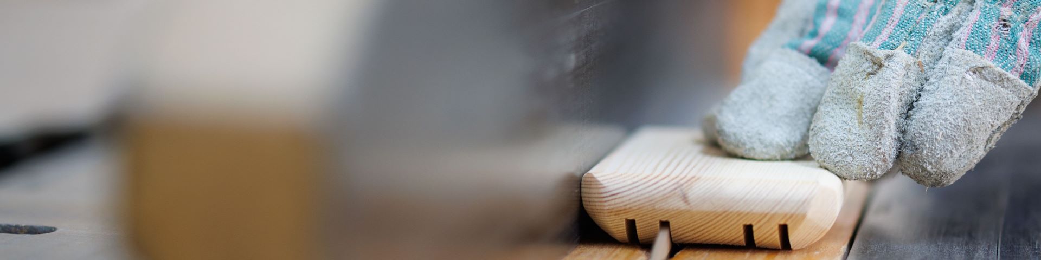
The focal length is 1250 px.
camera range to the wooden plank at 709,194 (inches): 26.1
